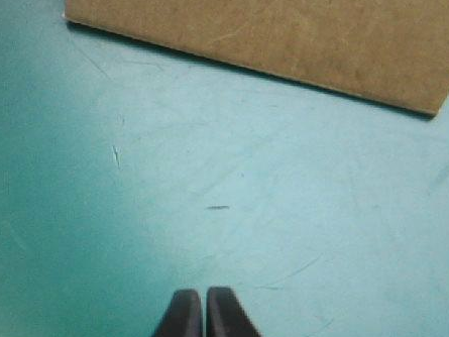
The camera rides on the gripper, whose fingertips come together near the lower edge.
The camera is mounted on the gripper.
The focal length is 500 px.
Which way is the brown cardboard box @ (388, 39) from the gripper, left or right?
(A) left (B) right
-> B
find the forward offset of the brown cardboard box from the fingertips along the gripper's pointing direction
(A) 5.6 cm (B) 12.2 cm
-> B
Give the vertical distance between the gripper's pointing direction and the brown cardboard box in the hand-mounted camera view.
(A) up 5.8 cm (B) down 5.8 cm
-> A
